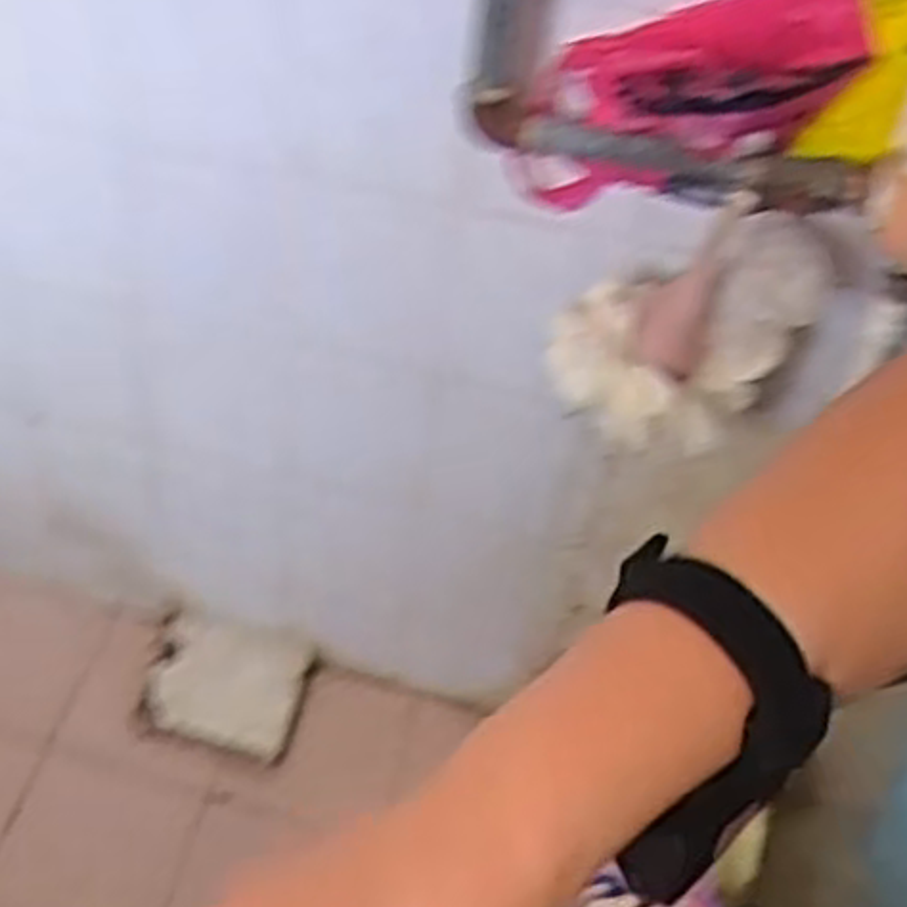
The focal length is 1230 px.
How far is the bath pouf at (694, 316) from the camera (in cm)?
91.3
